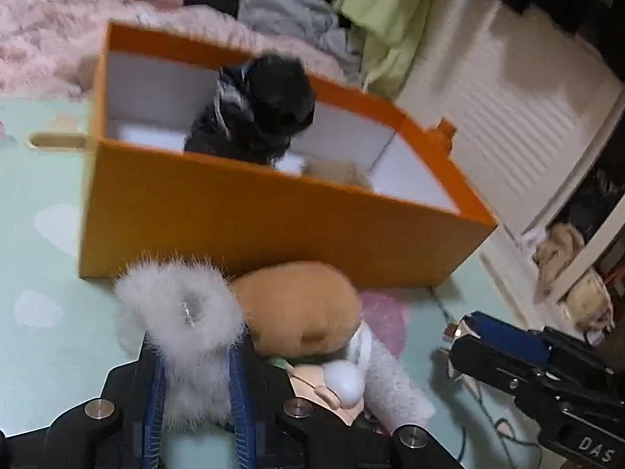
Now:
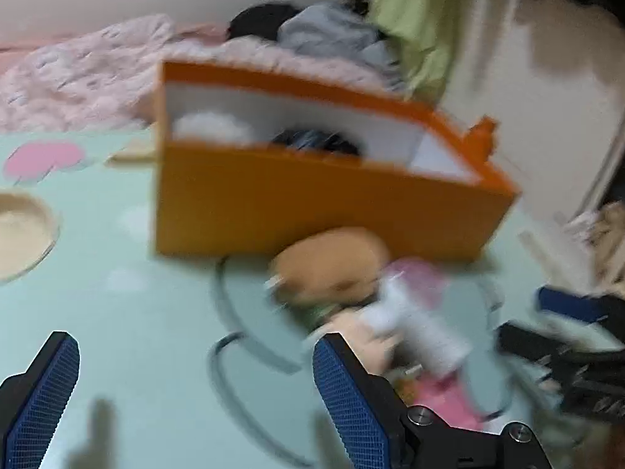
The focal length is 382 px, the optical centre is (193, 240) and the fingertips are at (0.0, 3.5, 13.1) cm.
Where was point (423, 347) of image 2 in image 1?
[388, 406]
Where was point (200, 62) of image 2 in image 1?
[150, 29]
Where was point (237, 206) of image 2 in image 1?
[182, 226]
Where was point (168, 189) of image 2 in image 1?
[101, 194]
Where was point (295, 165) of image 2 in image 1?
[254, 177]
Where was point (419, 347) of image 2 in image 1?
[382, 406]
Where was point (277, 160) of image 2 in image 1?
[234, 171]
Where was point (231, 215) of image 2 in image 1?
[176, 234]
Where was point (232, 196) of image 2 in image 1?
[177, 214]
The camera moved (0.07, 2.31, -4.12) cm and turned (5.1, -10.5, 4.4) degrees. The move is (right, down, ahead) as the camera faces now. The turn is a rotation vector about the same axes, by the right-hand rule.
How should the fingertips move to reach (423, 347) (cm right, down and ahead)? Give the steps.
In image 1: (388, 406)
Lens distortion: too large to triangulate
Estimated depth ≈ 15.0 cm
Right of the camera ≈ 10.8 cm
Down from the camera ≈ 5.0 cm
From the fingertips = (right, down, depth) − fingertips = (10.8, 5.0, 15.0) − (0.0, 3.5, 13.1) = (10.8, 1.5, 1.9) cm
Is that point where the fingertips would close? no
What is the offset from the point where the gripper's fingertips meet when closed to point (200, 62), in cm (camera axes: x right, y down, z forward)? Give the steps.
In image 1: (150, 29)
Lens distortion: too large to triangulate
Estimated depth ≈ 24.6 cm
Right of the camera ≈ 0.5 cm
Down from the camera ≈ -12.4 cm
From the fingertips = (right, down, depth) − fingertips = (0.5, -12.4, 24.6) − (0.0, 3.5, 13.1) = (0.5, -15.9, 11.5) cm
Is that point where the fingertips would close? no
